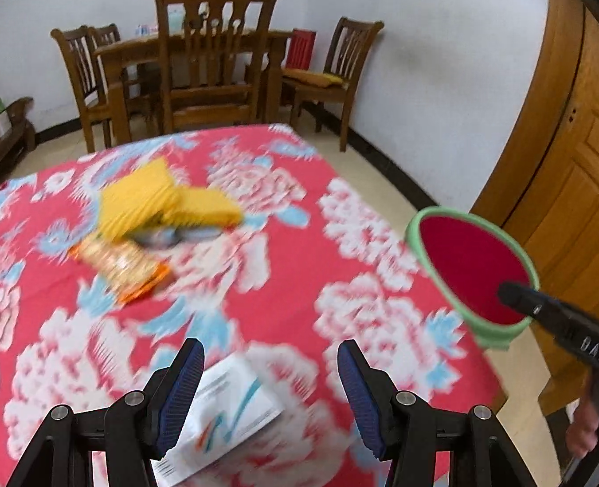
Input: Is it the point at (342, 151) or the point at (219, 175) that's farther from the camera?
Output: the point at (342, 151)
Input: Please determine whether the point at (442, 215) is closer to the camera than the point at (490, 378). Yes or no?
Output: no
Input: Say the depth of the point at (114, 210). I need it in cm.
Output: 20.0 centimeters
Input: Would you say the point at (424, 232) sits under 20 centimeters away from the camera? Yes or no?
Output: no
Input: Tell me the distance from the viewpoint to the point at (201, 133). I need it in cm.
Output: 43.2 centimeters
